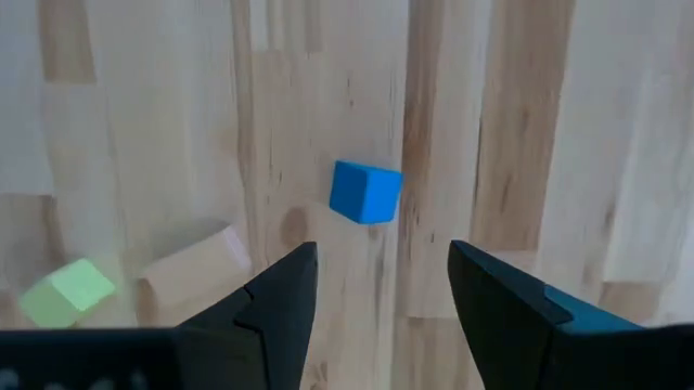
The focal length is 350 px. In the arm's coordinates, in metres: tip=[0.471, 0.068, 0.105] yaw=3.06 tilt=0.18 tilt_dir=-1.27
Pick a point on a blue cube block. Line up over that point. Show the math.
Blue cube block: pixel (364, 193)
Where the gripper would land: (383, 197)
Offset right in the image ≈ -0.010 m
Offset up in the image ≈ 0.003 m
Image right, in the arm's axes = (cos(yaw), sin(yaw)) = (cos(3.06), sin(3.06)) = (-0.997, 0.082)
Image up, in the arm's axes = (-sin(yaw), cos(yaw)) = (-0.082, -0.997)
Move = offset right * image right + offset up * image up = -0.010 * (-0.997, 0.082) + 0.003 * (-0.082, -0.997) = (0.010, -0.004) m
Goal = tip + move = (0.471, 0.068) + (0.010, -0.004) = (0.481, 0.064) m
Length of the move = sqrt(0.010^2 + (-0.004)^2) = 0.011 m
Lined up to begin with (within 0.02 m)? 0.011 < 0.02, so yes
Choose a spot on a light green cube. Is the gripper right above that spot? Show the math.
Light green cube: pixel (59, 301)
Where the gripper would land: (383, 197)
Offset right in the image ≈ -0.218 m
Offset up in the image ≈ -0.077 m
Image right, in the arm's axes = (cos(yaw), sin(yaw)) = (cos(3.06), sin(3.06)) = (-0.997, 0.082)
Image up, in the arm's axes = (-sin(yaw), cos(yaw)) = (-0.082, -0.997)
Move = offset right * image right + offset up * image up = -0.218 * (-0.997, 0.082) + (-0.077) * (-0.082, -0.997) = (0.224, 0.059) m
Goal = tip + move = (0.471, 0.068) + (0.224, 0.059) = (0.695, 0.127) m
Length of the move = sqrt(0.224^2 + 0.059^2) = 0.232 m
Lined up (within 0.02 m)? 0.232 >= 0.02, so no
